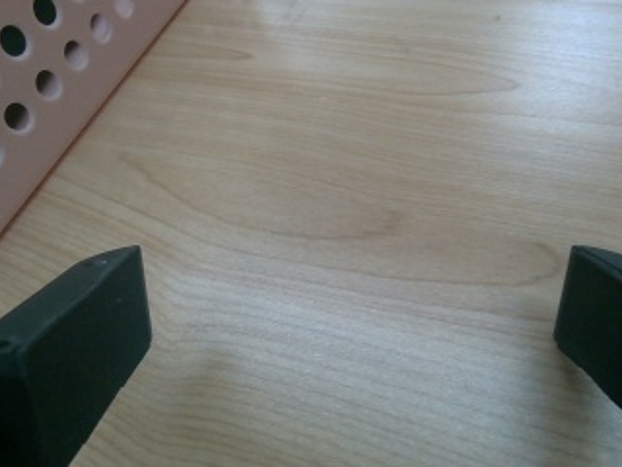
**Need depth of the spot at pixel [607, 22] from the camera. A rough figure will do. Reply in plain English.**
Somewhere near 0.15 m.

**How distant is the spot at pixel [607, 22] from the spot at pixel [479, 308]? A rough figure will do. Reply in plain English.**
They're about 0.12 m apart.

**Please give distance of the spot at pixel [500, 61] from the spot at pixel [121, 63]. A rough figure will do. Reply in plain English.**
Approximately 0.14 m.

